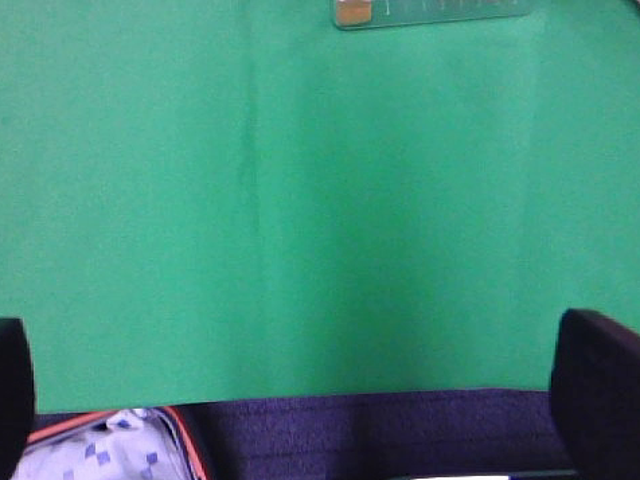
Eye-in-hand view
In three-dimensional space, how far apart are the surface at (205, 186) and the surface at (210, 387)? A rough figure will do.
0.11 meters

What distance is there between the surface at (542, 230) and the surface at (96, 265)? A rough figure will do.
0.24 meters

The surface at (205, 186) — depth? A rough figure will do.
0.37 meters

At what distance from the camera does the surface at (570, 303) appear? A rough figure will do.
0.37 meters

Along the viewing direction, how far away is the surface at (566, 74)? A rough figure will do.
0.39 meters

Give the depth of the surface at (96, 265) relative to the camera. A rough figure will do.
0.36 meters

